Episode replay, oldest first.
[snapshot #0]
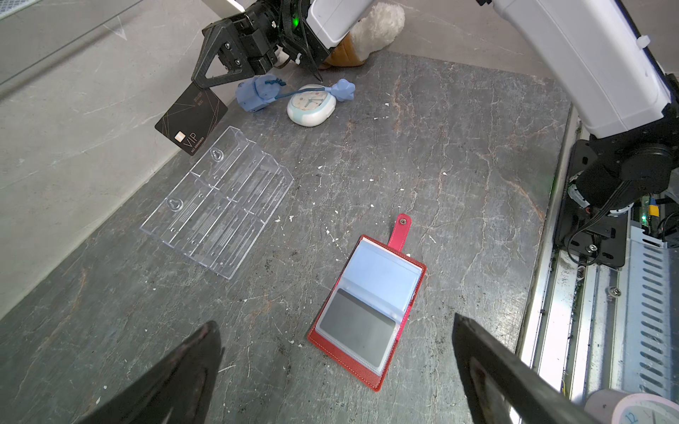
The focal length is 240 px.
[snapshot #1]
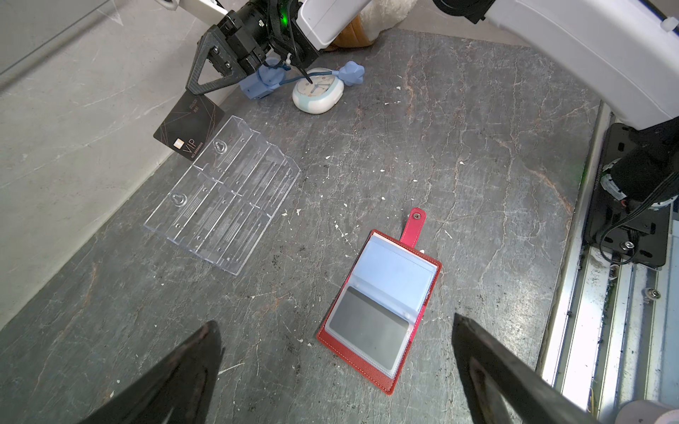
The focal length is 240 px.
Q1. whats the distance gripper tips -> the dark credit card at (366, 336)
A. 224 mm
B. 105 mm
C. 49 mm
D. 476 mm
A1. A. 224 mm

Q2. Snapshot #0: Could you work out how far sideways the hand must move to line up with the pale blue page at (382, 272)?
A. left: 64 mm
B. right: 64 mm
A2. B. right: 64 mm

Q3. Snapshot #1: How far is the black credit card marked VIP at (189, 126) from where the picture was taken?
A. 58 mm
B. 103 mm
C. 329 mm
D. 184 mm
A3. C. 329 mm

